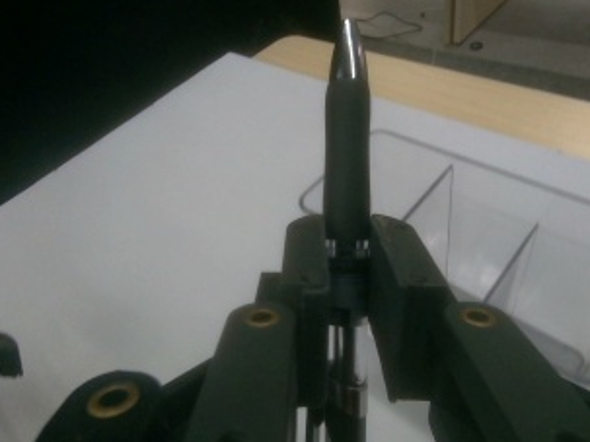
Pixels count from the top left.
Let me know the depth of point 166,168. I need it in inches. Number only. 15.9
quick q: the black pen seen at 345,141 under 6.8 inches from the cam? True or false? true
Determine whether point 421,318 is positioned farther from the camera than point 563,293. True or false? false
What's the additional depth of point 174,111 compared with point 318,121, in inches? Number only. 2.8
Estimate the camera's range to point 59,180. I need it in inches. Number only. 17.0
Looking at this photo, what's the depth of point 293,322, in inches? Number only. 2.6
